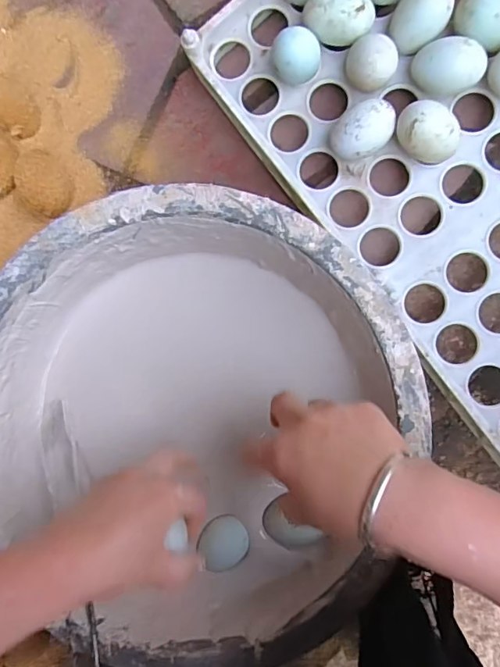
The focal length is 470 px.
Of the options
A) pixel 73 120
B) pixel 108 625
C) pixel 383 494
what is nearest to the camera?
pixel 383 494

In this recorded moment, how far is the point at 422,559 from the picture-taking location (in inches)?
9.58

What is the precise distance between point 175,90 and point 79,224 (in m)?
0.206

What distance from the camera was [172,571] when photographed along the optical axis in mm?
318

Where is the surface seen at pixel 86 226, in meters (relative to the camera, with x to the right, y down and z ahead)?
(-0.136, -0.089, 0.388)

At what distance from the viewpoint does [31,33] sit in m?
0.519

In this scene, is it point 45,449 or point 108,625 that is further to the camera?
point 45,449

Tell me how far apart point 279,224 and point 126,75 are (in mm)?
278

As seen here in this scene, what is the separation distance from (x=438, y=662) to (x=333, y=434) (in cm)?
13.1

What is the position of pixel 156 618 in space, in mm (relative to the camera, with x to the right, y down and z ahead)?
(-81, 247, 404)

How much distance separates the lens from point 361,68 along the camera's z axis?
40.1 centimetres

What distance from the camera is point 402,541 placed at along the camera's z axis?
0.809 feet

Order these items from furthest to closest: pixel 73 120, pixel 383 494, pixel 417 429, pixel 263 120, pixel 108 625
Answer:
pixel 73 120, pixel 263 120, pixel 108 625, pixel 417 429, pixel 383 494

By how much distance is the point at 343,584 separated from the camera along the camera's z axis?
1.180ft

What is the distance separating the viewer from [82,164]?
19.73 inches

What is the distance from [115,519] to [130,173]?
1.166ft

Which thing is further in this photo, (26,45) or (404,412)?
(26,45)

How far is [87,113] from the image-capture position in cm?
50.2

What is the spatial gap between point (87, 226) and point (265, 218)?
148 mm

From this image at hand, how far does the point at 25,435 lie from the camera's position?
17.61 inches

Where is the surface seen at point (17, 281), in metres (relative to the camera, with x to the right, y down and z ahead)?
(-0.198, -0.044, 0.398)

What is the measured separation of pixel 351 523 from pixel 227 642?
0.650ft

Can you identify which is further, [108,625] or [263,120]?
[263,120]
